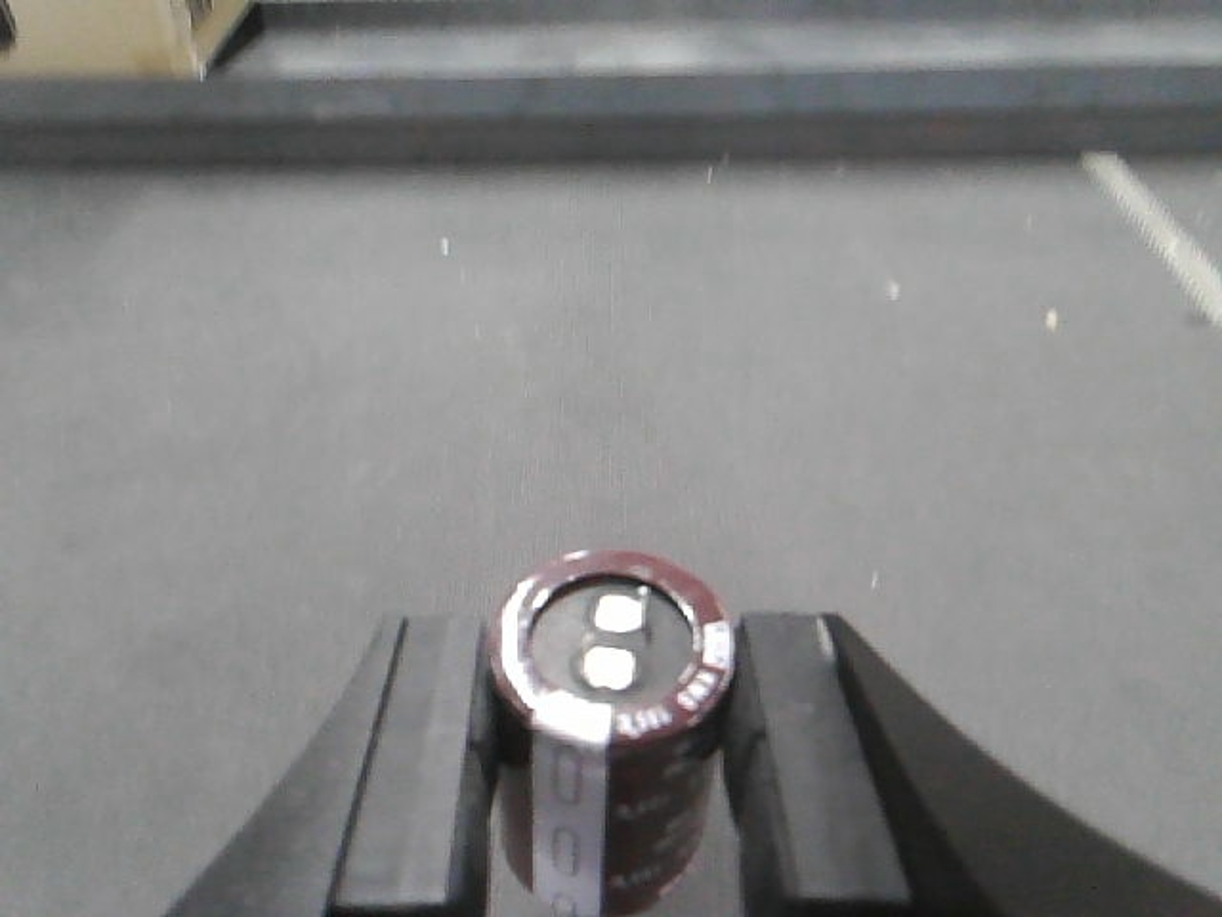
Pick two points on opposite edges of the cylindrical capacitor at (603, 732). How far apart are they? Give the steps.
Physical size ≈ 2.4 cm
Opposite edges: (502, 740), (717, 725)
Apparent size = sqrt((717 - 502)^2 + (740 - 725)^2) = 216 px
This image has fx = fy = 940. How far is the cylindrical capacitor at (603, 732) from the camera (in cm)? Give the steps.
Depth = focal length * physical size / apparent size = 940 * 2.4 / 216 = 10.4 cm
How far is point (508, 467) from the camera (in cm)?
50.1
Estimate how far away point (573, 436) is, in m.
0.52
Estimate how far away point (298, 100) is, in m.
0.70
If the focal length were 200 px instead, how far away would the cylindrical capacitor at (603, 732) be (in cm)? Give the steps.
Depth = focal length * physical size / apparent size = 200 * 2.4 / 216 = 2.2 cm
